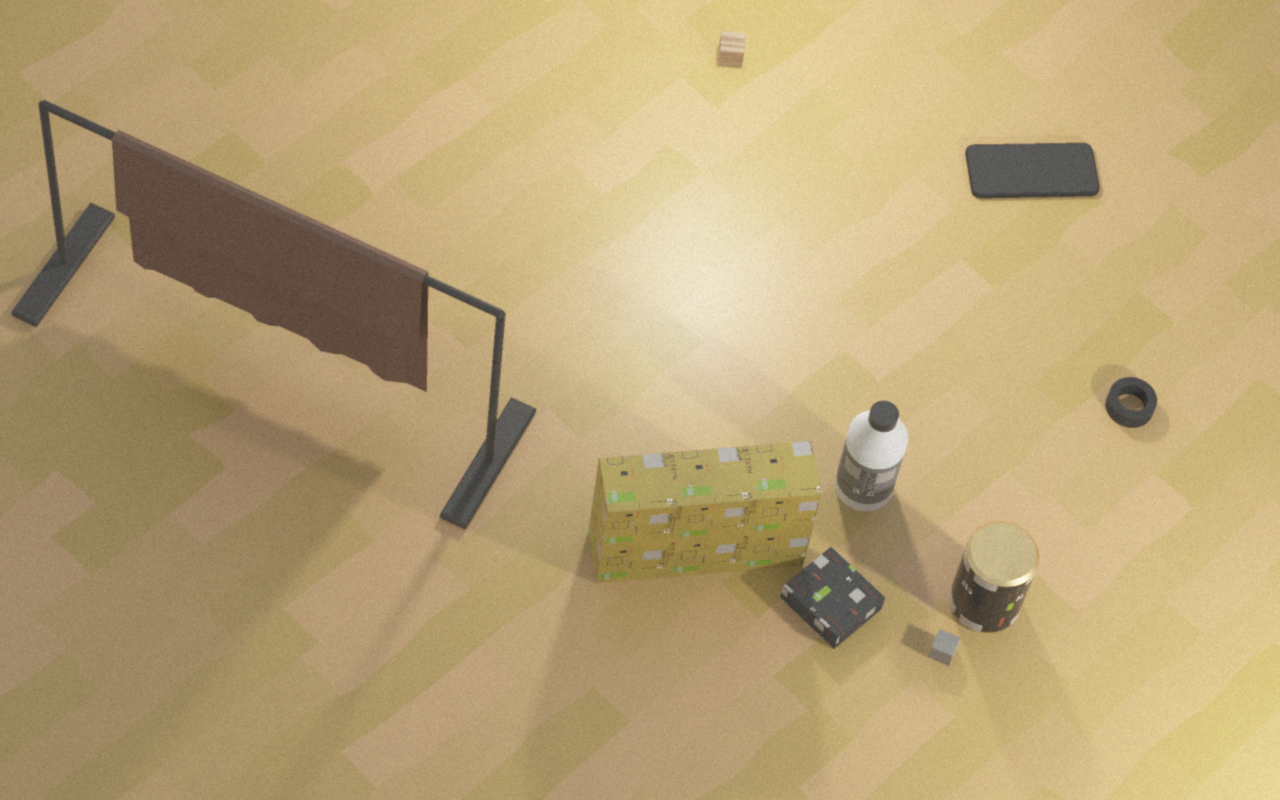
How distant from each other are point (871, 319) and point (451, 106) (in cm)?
52.8

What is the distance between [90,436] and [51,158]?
292 millimetres

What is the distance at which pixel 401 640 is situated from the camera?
3.212 m

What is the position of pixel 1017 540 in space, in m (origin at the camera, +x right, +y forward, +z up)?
(0.377, 3.203, -0.140)

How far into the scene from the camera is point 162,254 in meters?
3.310

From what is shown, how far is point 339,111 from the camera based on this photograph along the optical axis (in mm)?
3543

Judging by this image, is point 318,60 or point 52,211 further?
point 318,60

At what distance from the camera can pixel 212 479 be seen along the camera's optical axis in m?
3.290

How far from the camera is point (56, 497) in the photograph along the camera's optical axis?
3264 millimetres

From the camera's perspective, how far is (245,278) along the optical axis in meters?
3.270

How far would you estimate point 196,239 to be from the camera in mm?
3209

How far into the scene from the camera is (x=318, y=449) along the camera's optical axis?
3.319 m

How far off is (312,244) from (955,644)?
76.0 cm

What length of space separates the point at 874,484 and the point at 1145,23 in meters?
0.750

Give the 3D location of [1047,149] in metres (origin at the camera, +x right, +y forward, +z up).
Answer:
(0.456, 3.586, 0.280)

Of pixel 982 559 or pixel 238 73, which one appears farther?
pixel 238 73

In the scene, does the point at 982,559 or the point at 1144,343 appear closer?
the point at 982,559
